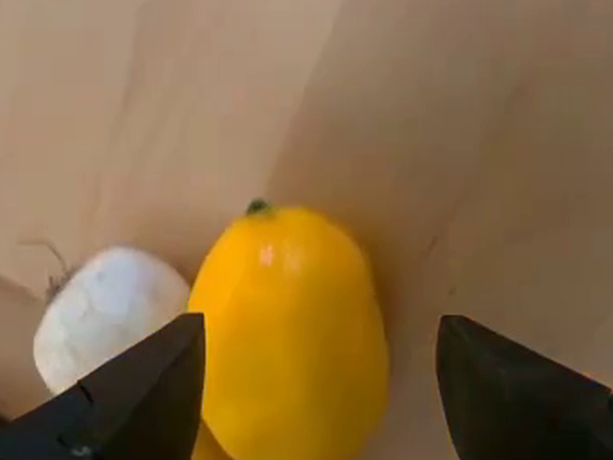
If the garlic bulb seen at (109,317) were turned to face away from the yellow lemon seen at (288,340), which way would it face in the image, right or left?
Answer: Left
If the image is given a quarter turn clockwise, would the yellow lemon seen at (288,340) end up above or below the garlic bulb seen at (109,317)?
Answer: Below
